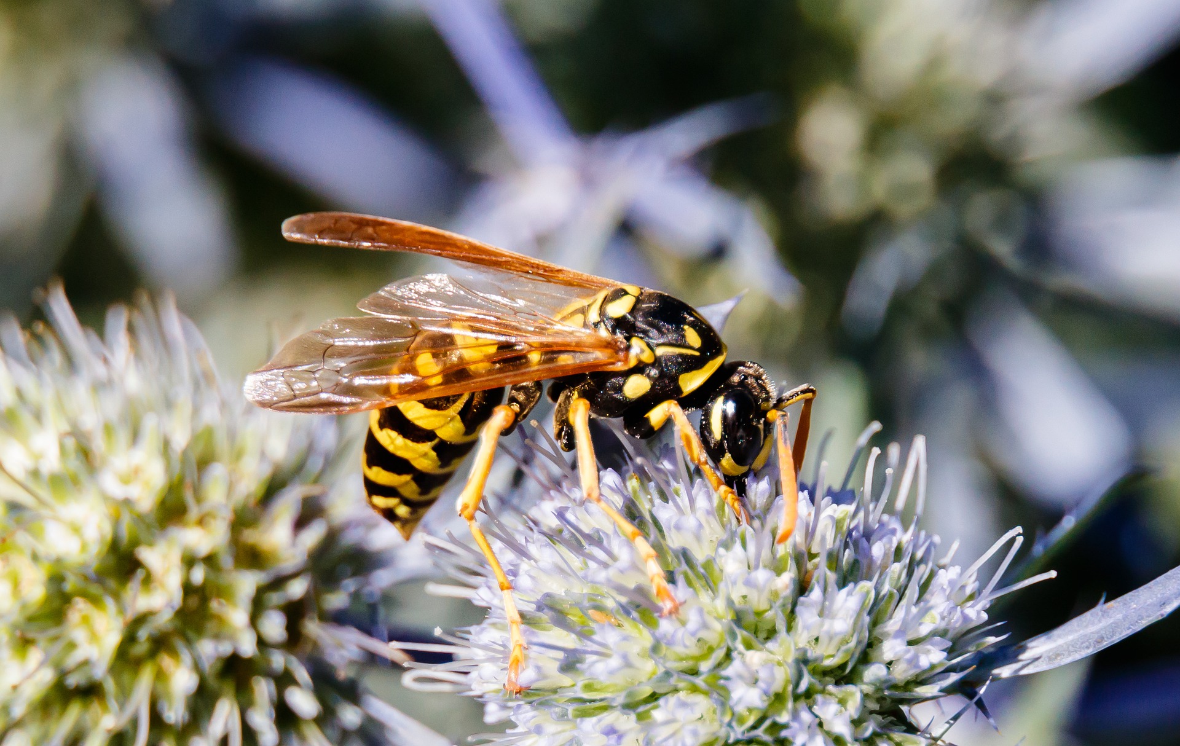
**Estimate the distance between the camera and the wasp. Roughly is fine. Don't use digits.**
Forty-nine millimetres

